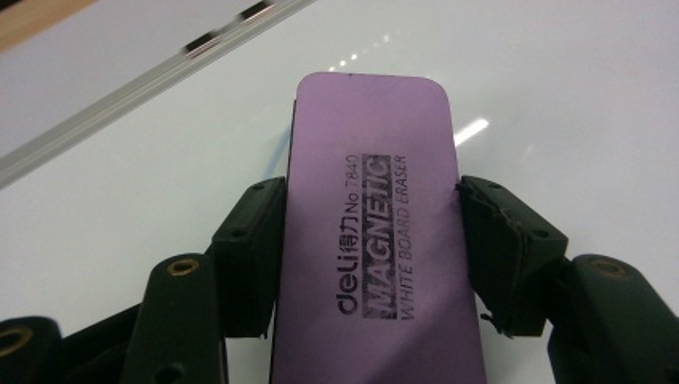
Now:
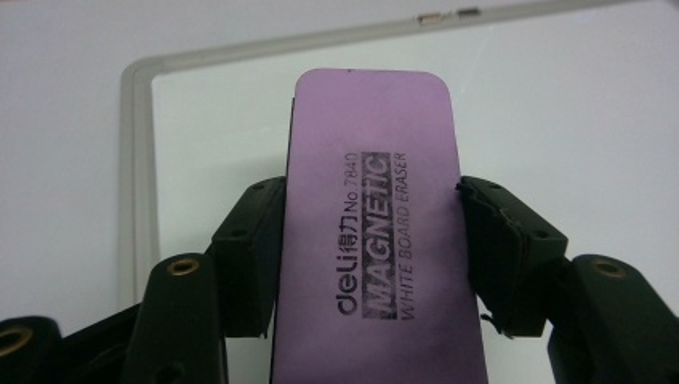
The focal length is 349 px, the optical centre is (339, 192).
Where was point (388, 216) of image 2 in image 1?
moved
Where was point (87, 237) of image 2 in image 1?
out of view
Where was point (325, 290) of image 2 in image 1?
moved
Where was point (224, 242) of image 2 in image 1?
on the gripper
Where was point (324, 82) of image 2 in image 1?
moved
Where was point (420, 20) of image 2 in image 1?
[194, 49]
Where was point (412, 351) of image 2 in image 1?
moved
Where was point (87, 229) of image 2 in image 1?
out of view
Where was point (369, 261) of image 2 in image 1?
moved
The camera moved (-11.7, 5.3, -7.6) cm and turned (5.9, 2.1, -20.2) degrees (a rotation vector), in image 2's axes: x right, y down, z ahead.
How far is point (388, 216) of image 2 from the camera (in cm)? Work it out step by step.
Same point in image 1: it moved, so can't triangulate
Estimated depth ~ 8.7 cm
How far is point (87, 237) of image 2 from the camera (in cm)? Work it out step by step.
Same point in image 1: out of view, so can't triangulate
Estimated depth ~ 17.1 cm
